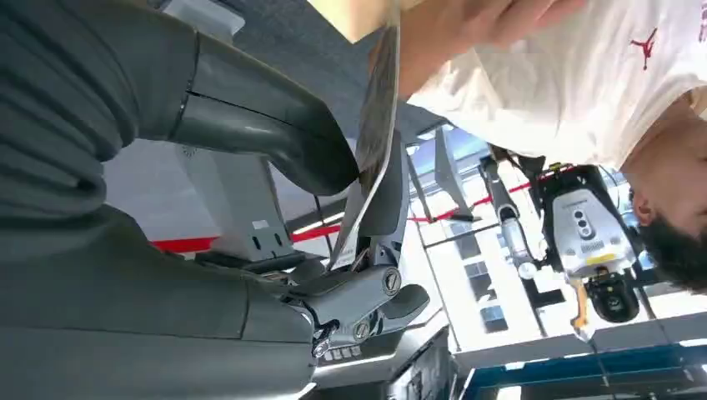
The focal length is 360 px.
more distant: pixel (203, 154) or pixel (563, 342):
pixel (563, 342)
distant one of pixel (443, 291), pixel (462, 217):
pixel (443, 291)
pixel (463, 321) camera depth (m):
5.9
depth of pixel (520, 250) (m):
1.7
estimated depth of pixel (512, 306) (m):
5.6
